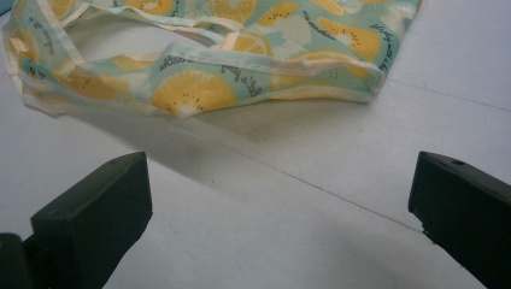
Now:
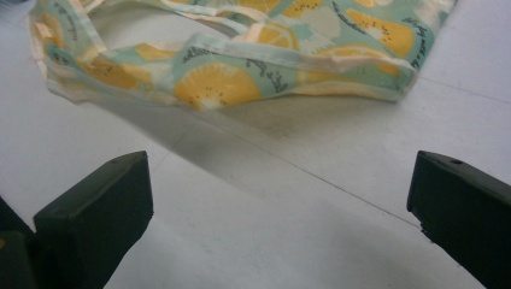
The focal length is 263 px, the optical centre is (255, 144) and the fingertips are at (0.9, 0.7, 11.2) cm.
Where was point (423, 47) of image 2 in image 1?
[390, 51]
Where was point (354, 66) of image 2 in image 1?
[326, 70]
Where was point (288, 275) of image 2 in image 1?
[272, 274]
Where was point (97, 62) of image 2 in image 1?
[74, 74]
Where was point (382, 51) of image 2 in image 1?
[351, 55]
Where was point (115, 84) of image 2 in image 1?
[93, 96]
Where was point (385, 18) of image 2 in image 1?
[353, 25]
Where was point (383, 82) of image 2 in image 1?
[355, 85]
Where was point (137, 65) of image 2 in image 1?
[114, 76]
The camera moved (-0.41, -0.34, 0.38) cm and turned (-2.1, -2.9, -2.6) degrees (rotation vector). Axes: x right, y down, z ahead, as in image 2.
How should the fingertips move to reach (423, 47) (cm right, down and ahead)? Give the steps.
In image 1: (390, 51)
Lens distortion: small
With the camera's turn undone = (390, 51) rotated by (2.1, 2.9, 2.6) degrees = (414, 44)
Parallax in x = 414 - 423 = -9 px, too small to triangulate
Estimated depth ≈ 16.8 cm
Right of the camera ≈ 10.9 cm
Down from the camera ≈ -6.2 cm
From the fingertips = (right, down, depth) - fingertips = (10.9, -6.2, 16.8) - (0.9, 0.7, 11.2) = (10.0, -6.9, 5.6) cm
Would closing now pinch that exact spot? no
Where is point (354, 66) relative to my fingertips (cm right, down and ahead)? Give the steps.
In image 1: (326, 70)
Lens distortion: small, but there's too little parallax to triangulate reliably
Estimated depth ≈ 13.1 cm
Right of the camera = (x - centre x) × depth / focal length = (354 - 255) × 13.1 / 263 = 4.9 cm
Down from the camera = (y - centre y) × depth / focal length = (66 - 144) × 13.1 / 263 = -3.9 cm
From the fingertips = (right, down, depth) - fingertips = (4.9, -3.9, 13.1) - (0.9, 0.7, 11.2) = (4.0, -4.6, 1.9) cm
Would closing now pinch that exact spot? no
